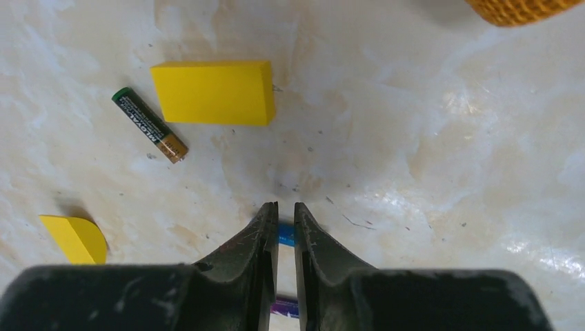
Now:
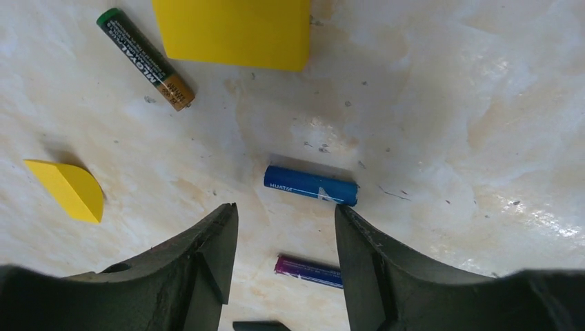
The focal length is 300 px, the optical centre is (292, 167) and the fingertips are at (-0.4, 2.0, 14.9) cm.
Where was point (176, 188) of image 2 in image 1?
[173, 234]
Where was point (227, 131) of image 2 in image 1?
[216, 179]
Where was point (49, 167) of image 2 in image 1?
[61, 221]
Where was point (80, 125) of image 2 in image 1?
[91, 182]
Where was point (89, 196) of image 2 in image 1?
[94, 246]
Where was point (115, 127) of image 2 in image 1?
[121, 182]
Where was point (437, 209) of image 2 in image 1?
[400, 236]
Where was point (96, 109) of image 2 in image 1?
[105, 167]
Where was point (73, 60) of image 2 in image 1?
[90, 128]
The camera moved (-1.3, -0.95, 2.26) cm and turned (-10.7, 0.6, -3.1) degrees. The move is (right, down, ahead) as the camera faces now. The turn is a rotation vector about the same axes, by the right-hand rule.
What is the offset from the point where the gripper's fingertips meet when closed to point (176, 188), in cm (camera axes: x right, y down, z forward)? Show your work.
Same point in image 1: (173, 234)
Lens distortion: small
With the camera's turn undone = (173, 234) rotated by (10.7, -0.6, 3.1) degrees = (170, 171)
Disparity in y = 171 − 188 = -17 px
Pixels from centre = 171 − 167 = 4 px
Depth = (focal length × move down − pixels from centre × move ahead) / disparity = (300 × (-0.95) − 4 × 2.26) / (-17) = (-285 − 9.04) / (-17) = -294.04 / (-17) = 17.3 cm
Right of the camera = (x − centre x) × depth / focal length = (176 − 292) × 17.3 / 300 = -6.7 cm
Down from the camera = (y − centre y) × depth / focal length = (188 − 167) × 17.3 / 300 = 1.2 cm
From the fingertips = (right, down, depth) − fingertips = (-6.7, 1.2, 17.3) − (-0.4, 2.0, 14.9) = (-6.3, -0.8, 2.4) cm
Would the fingertips close on that exact spot? no
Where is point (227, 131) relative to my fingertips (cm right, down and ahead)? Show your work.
Same point in image 1: (216, 179)
Lens distortion: small, but the shift is too small to rely on once the turn is undone
Estimated depth ≈ 13.7 cm
Right of the camera = (x − centre x) × depth / focal length = (227 − 292) × 13.7 / 300 = -3.0 cm
Down from the camera = (y − centre y) × depth / focal length = (131 − 167) × 13.7 / 300 = -1.6 cm
From the fingertips = (right, down, depth) − fingertips = (-3.0, -1.6, 13.7) − (-0.4, 2.0, 14.9) = (-2.6, -3.6, -1.2) cm
Would the fingertips close on that exact spot? no
